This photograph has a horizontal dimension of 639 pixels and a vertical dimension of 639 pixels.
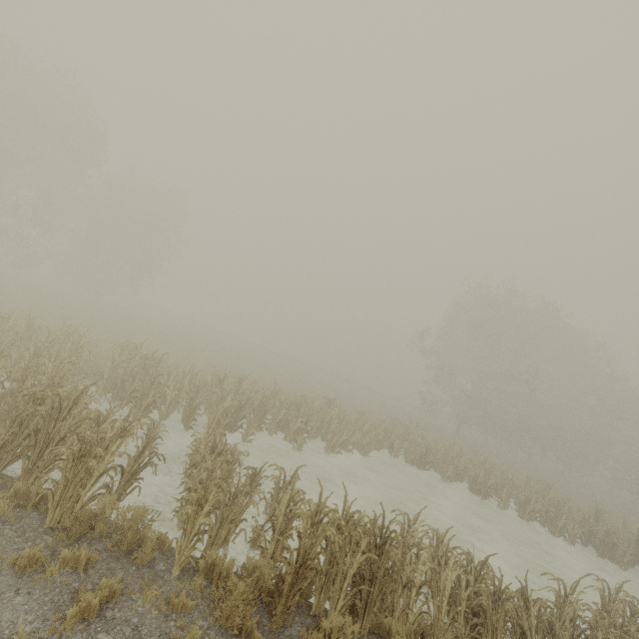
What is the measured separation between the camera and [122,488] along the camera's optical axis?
257 inches

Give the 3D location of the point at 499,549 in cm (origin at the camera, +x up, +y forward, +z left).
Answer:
(-930, 1291, -728)

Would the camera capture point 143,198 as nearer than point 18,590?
No

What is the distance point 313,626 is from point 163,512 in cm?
439

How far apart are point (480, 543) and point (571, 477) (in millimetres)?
32339

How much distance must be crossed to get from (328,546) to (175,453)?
644 cm

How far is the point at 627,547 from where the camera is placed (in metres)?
14.9

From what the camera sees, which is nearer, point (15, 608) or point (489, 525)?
point (15, 608)

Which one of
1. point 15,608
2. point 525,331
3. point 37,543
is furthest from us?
point 525,331

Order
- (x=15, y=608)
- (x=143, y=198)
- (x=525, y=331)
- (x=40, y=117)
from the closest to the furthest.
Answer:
(x=15, y=608), (x=40, y=117), (x=525, y=331), (x=143, y=198)

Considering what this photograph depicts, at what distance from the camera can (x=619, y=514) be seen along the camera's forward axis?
2459 cm

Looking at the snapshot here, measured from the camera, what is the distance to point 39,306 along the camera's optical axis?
69.6 ft

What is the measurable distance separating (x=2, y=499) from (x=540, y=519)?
20844 millimetres

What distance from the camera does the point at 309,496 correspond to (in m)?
11.3

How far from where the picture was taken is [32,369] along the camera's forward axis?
782 centimetres

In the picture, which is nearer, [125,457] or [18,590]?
[18,590]

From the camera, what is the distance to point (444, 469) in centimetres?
1758

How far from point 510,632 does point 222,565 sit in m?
6.41

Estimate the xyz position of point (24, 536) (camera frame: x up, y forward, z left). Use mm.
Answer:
(-3329, 4898, 4523)
